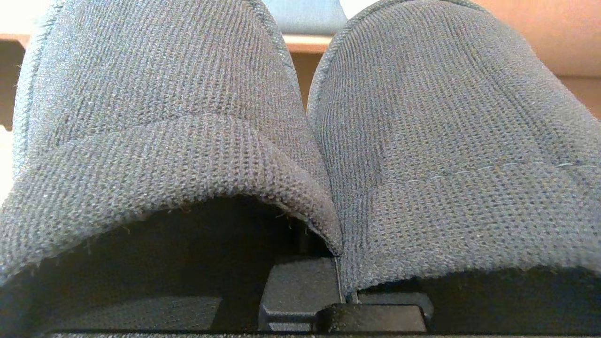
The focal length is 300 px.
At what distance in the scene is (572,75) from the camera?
115.2 cm

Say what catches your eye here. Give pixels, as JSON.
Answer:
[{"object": "slippers", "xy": [422, 141]}]
